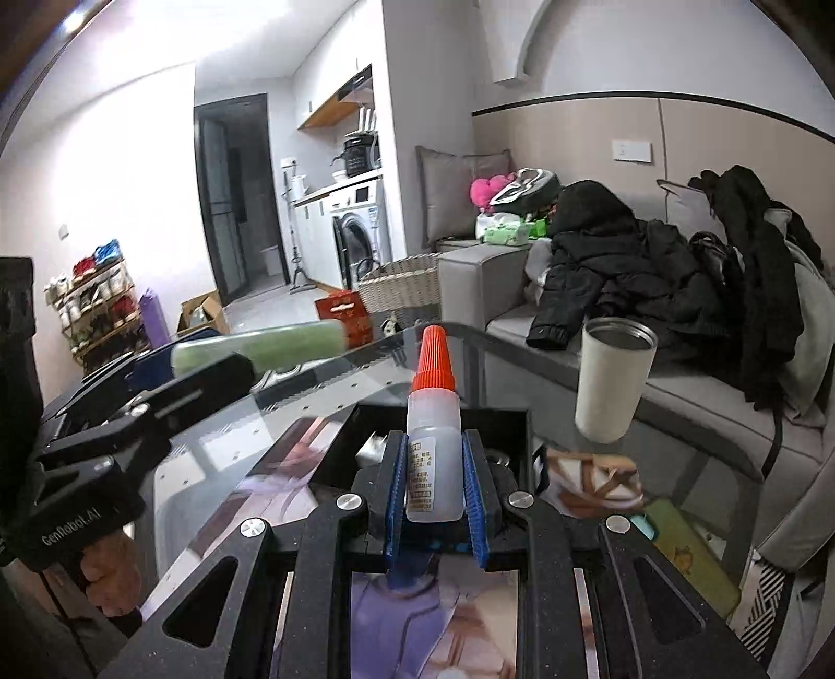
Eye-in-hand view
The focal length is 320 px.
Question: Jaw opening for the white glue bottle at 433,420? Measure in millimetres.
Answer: 20 millimetres.

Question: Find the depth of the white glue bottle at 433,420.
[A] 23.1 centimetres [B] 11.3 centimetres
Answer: [B]

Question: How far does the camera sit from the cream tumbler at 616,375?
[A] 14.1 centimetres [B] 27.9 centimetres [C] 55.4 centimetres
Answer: [B]

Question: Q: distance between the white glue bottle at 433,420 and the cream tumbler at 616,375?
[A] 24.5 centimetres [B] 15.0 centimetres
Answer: [A]

